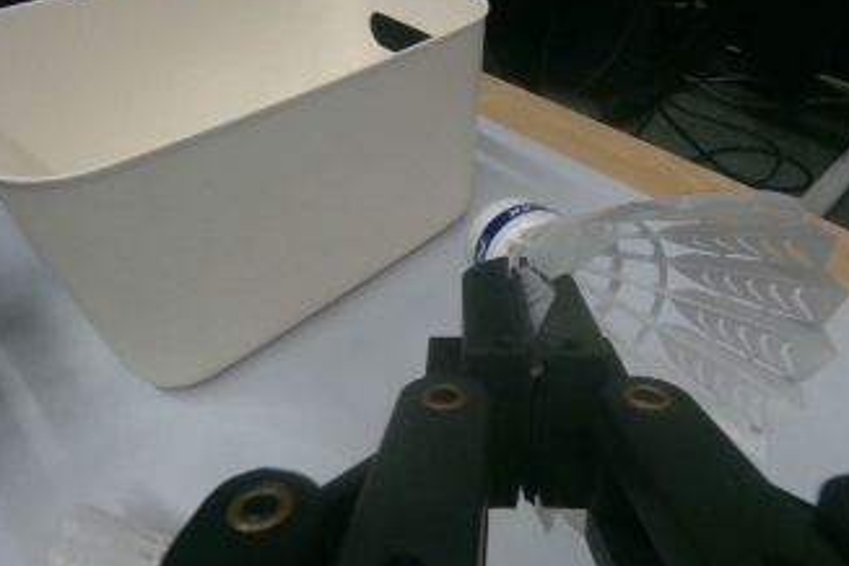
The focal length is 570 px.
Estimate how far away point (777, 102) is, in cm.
176.4
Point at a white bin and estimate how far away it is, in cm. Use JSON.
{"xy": [216, 154], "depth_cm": 22.5}
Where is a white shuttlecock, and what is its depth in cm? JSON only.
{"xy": [107, 556], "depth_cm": 19.8}
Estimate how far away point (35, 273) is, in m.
0.363
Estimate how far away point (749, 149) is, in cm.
160.7
